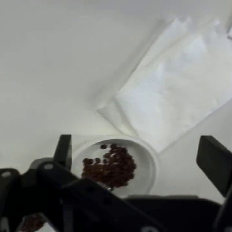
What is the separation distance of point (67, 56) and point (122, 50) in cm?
8.0

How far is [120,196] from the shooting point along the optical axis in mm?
414

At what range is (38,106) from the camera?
0.344 metres

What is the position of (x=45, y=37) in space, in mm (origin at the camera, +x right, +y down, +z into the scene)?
(-95, -106, 310)

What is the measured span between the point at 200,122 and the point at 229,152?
29.1cm

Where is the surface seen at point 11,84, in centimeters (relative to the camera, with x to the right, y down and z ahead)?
(-14.8, -4.5, 32.2)

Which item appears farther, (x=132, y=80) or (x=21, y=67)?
(x=132, y=80)

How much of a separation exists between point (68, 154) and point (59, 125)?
0.240 metres

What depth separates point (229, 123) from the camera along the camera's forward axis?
43.2 centimetres

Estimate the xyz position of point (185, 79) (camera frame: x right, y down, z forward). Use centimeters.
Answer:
(10.6, -5.6, 37.9)

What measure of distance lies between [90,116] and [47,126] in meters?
0.069

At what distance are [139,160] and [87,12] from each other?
24.2cm

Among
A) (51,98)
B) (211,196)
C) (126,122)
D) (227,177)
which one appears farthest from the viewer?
(211,196)

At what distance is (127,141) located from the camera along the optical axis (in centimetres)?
36.7

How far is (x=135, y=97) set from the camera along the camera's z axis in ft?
1.225

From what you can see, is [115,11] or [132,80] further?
[132,80]

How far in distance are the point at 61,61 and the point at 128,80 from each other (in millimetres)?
104

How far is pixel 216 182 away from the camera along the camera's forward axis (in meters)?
0.144

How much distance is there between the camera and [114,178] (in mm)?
406

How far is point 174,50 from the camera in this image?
0.359 meters

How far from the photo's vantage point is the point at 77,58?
13.01 inches

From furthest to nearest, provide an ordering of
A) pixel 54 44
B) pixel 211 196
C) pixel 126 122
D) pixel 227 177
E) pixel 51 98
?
pixel 211 196, pixel 126 122, pixel 51 98, pixel 54 44, pixel 227 177

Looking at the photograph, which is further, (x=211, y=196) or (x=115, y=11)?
(x=211, y=196)
